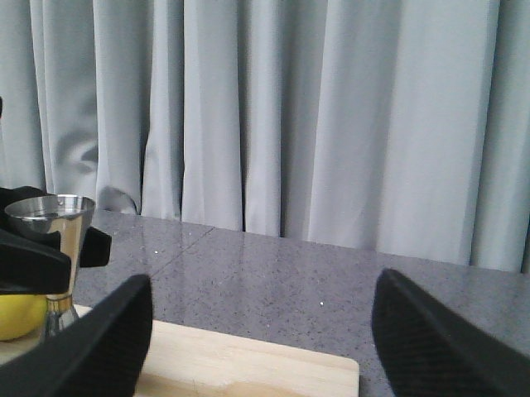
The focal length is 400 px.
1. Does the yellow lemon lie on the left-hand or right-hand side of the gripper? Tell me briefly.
Confirmed: left.
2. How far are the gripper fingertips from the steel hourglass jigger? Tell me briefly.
16.0 centimetres from the fingertips.
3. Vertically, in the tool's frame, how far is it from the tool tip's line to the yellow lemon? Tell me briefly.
I'd say 14.3 centimetres down.
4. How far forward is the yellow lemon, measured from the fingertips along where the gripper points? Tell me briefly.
About 18.6 centimetres, forward only.
